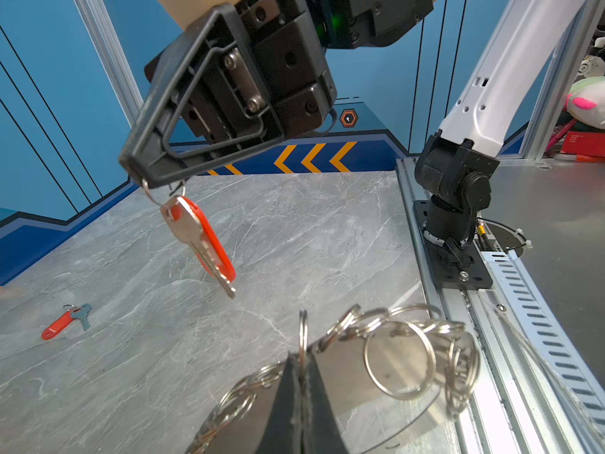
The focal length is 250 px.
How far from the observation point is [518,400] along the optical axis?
0.241 m

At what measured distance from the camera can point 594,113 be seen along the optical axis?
492 mm

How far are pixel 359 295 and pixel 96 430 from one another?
0.316 meters

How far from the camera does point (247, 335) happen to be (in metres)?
0.321

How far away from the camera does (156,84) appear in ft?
0.365

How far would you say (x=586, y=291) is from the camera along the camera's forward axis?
0.316 m

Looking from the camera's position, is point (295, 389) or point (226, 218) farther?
point (226, 218)

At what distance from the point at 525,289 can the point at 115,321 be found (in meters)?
0.554

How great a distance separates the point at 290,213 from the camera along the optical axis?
52.6cm

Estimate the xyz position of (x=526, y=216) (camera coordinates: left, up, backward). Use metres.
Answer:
(-0.382, 0.018, -0.436)

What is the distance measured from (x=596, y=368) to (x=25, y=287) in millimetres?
793

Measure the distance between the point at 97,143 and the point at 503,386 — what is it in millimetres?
897

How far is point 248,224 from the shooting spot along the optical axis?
0.511 meters

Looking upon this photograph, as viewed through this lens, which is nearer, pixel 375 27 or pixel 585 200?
pixel 375 27

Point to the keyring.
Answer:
[399, 354]

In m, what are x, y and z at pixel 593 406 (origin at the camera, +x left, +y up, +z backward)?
(-0.258, -0.148, -0.230)

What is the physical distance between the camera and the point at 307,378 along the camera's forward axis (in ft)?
0.259

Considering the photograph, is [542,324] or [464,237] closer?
[542,324]
